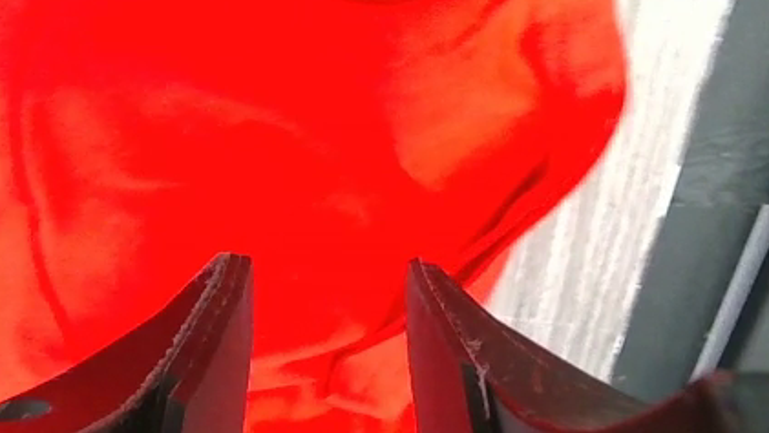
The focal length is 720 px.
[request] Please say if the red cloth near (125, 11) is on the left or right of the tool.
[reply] left
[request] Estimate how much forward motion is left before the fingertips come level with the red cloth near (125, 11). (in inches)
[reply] roughly 2.8 inches
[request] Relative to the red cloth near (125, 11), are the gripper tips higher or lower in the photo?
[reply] lower
